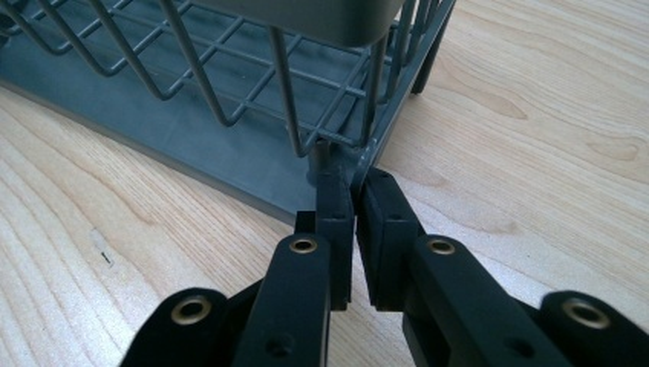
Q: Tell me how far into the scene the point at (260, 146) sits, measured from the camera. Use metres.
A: 0.133 metres
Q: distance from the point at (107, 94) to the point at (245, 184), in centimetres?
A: 8.8 centimetres
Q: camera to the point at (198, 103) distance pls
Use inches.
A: 5.8 inches
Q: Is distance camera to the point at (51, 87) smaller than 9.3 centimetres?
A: no
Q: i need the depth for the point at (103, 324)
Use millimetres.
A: 121 millimetres
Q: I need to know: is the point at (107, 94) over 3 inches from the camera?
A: yes
